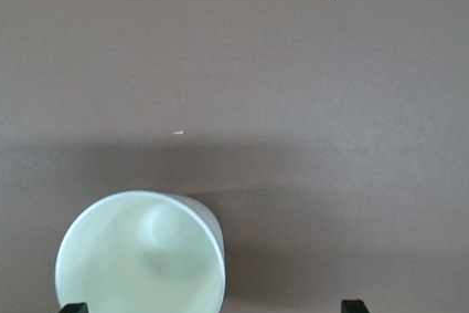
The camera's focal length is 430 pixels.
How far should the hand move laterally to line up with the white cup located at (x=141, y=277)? 4.7 centimetres to the left
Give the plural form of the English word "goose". The plural of "goose" is "geese".
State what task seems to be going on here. The gripper seems to be moving near a white cup, perhaps to pick it up.
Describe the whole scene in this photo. A white cup, seen from above with its open rim towards the camera, sits at the lower left on a plain grey-brown surface. Soft shadows fall across the surface, and there is a tiny pale speck above the cup. Two small dark tips, likely parts of the gripper, poke in at the bottom edge.
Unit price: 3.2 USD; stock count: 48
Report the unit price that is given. The unit price is 3.2 USD.
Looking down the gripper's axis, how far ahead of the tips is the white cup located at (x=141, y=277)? ~8.3 centimetres
